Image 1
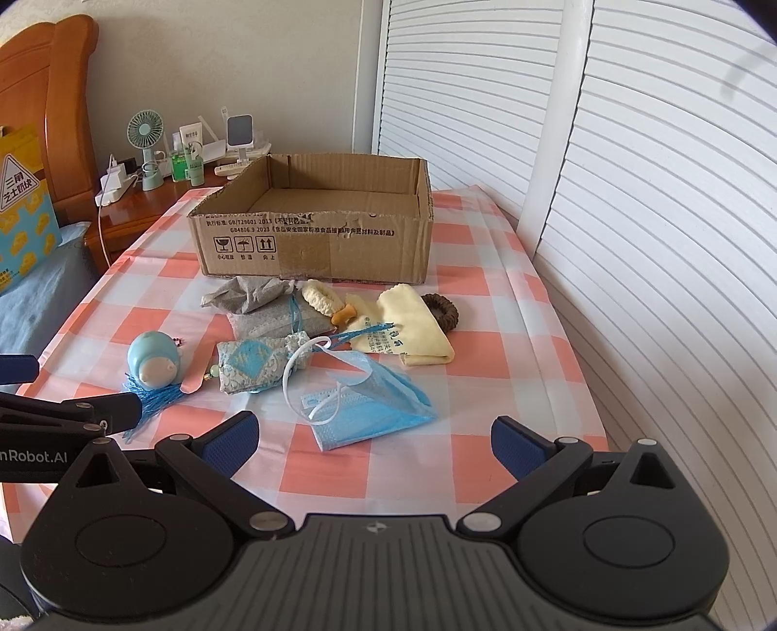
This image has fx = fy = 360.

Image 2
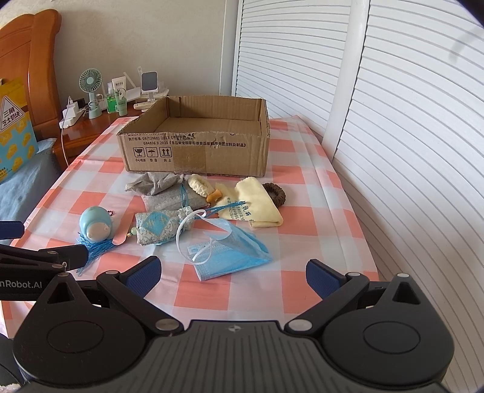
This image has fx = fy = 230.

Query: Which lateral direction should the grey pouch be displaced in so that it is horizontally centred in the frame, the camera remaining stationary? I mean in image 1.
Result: Right.
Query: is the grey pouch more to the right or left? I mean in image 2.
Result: Left.
